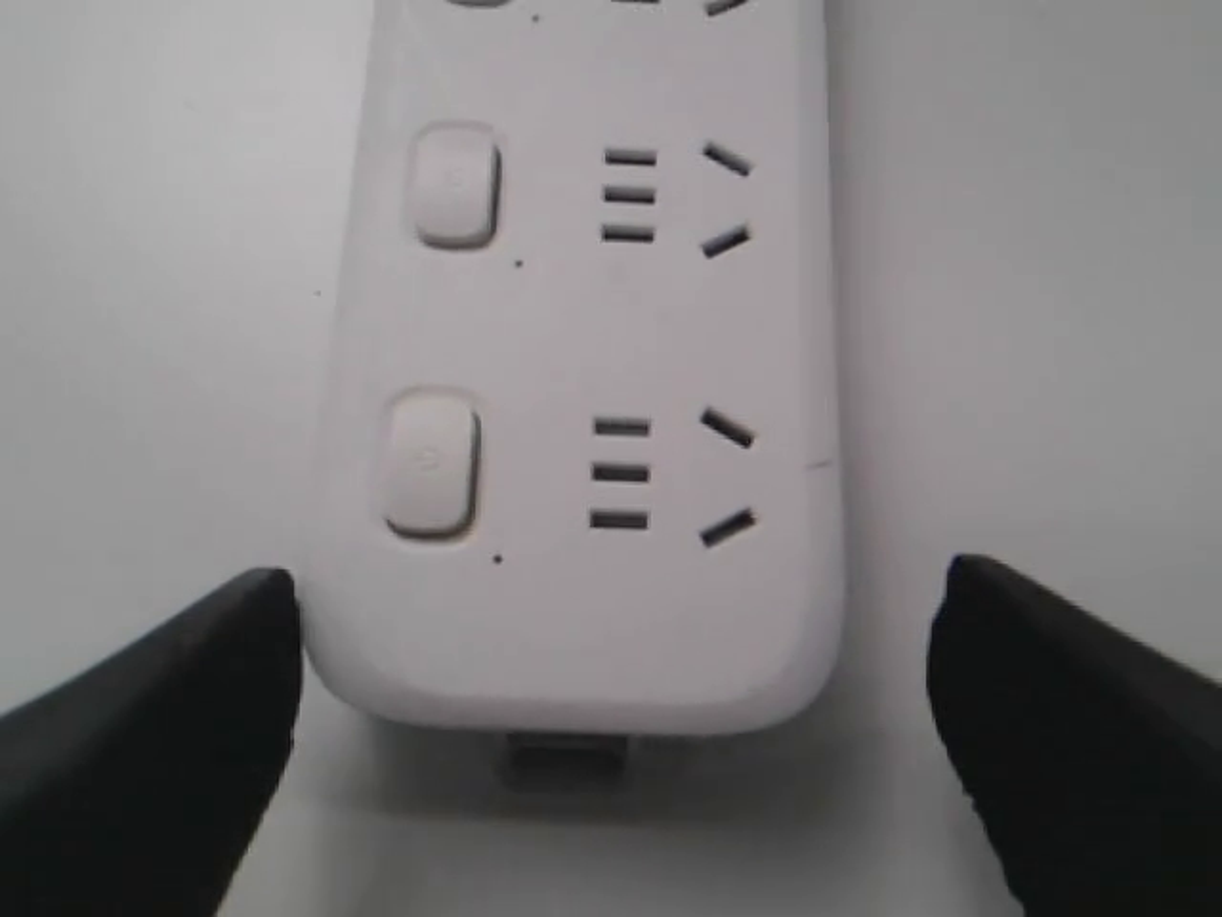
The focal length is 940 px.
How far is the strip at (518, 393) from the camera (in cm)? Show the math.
Actual size ≈ 7.0 cm
Endpoints: (329, 393), (837, 393)
Apparent size = 837 - 329 = 508 px
Depth = focal length * actual size / apparent size = 940 * 7.0 / 508 = 13.0 cm
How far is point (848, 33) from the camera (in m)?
0.182
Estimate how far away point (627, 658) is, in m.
0.118
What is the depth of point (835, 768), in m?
0.142
